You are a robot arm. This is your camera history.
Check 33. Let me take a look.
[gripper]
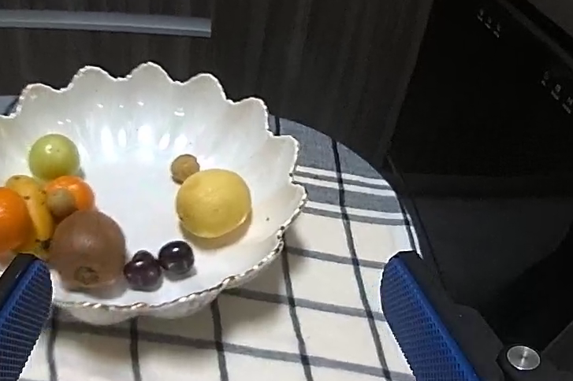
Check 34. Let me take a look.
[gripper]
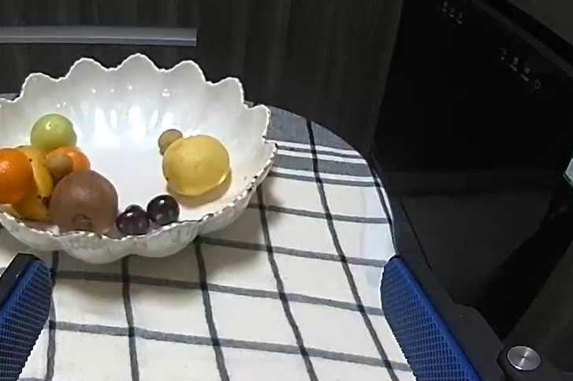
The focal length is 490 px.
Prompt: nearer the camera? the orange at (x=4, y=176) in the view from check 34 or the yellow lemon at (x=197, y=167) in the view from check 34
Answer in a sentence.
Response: In the comparison between the orange at (x=4, y=176) in the view from check 34 and the yellow lemon at (x=197, y=167) in the view from check 34, the closer to the camera is the orange.

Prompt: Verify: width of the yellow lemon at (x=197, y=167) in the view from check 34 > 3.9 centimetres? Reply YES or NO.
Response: YES

